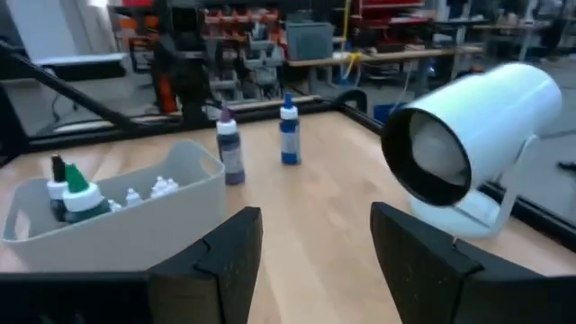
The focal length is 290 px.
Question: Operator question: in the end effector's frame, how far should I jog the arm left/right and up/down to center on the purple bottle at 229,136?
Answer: The in-plane displacement from the gripper axis to the purple bottle at 229,136 amounts to 0.099 m left and 0.057 m down.

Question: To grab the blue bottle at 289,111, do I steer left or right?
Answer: The side of the gripper that the blue bottle at 289,111 is on is the left.

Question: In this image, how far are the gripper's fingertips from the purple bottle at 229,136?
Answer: Right now, the purple bottle at 229,136 is 0.331 m from the gripper tips.

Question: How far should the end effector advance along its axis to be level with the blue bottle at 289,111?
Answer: Depth-wise, along the approach, the blue bottle at 289,111 lies in front of the fingers by 0.366 m.

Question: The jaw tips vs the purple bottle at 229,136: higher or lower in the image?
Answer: The jaw tips are lower in the image.

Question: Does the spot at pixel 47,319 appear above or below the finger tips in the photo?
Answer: The spot at pixel 47,319 appears below the finger tips in the photo.

